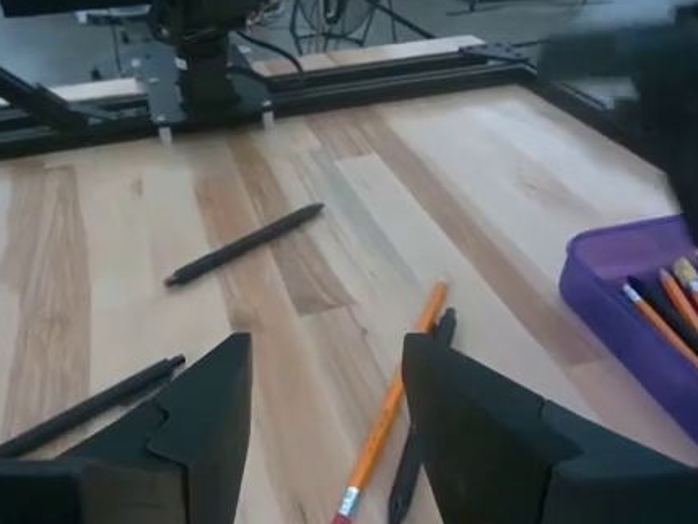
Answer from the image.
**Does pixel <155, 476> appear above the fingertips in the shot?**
no

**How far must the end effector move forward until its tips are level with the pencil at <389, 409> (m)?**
0.139

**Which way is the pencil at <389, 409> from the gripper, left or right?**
right

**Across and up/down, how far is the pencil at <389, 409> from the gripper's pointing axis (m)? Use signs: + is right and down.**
(0.047, 0.115)

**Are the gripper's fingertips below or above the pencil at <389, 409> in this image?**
above

